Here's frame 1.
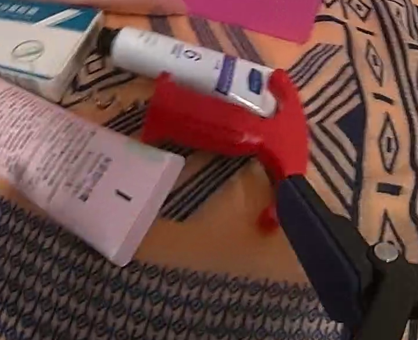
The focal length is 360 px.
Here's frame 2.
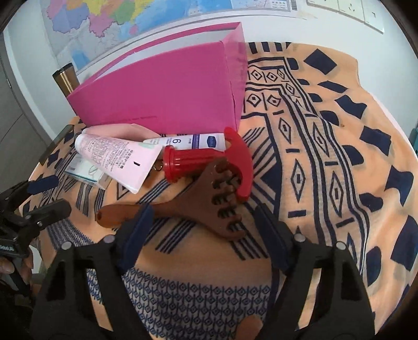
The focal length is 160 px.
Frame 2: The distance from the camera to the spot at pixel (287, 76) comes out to 258 mm.
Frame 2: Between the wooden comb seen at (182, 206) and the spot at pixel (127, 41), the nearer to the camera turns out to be the wooden comb seen at (182, 206).
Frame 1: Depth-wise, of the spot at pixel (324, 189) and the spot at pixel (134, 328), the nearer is the spot at pixel (134, 328).
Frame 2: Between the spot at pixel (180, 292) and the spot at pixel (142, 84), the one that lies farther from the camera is the spot at pixel (142, 84).
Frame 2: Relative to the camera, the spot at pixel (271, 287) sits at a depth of 74 mm.
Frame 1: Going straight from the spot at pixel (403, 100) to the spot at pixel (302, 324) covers 152 mm.
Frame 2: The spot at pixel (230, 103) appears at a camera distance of 149 mm.
